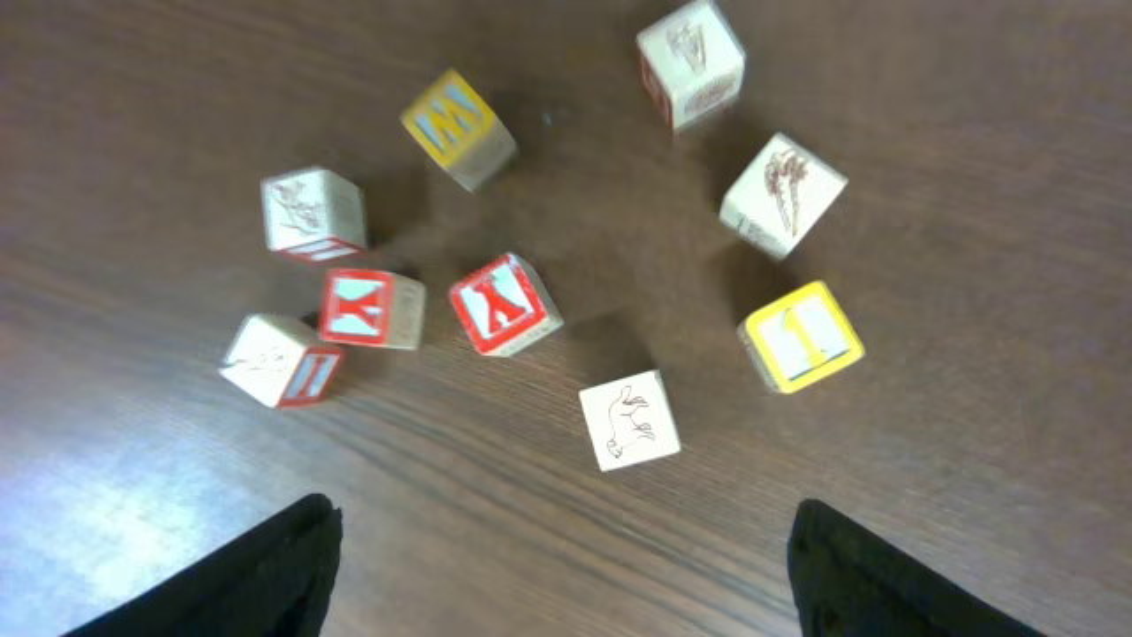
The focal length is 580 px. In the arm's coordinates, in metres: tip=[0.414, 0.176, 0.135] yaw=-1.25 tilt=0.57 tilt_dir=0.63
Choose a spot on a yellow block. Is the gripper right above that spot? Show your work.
Yellow block: pixel (450, 117)
Where the gripper would land: (622, 448)
Offset right in the picture ≈ -0.070 m
Offset up in the picture ≈ 0.131 m
Picture right, in the arm's axes = (cos(yaw), sin(yaw)) = (cos(-1.25), sin(-1.25)) = (0.315, -0.949)
Picture up, in the arm's axes = (-sin(yaw), cos(yaw)) = (0.949, 0.315)
Move = offset right × picture right + offset up × picture up = -0.070 × (0.315, -0.949) + 0.131 × (0.949, 0.315) = (0.102, 0.108) m
Target = tip + move = (0.414, 0.176) + (0.102, 0.108) = (0.516, 0.284) m
Length of the move = √(0.102² + 0.108²) = 0.149 m
Lined up (within 0.02 m)? 0.149 ≥ 0.02, so no
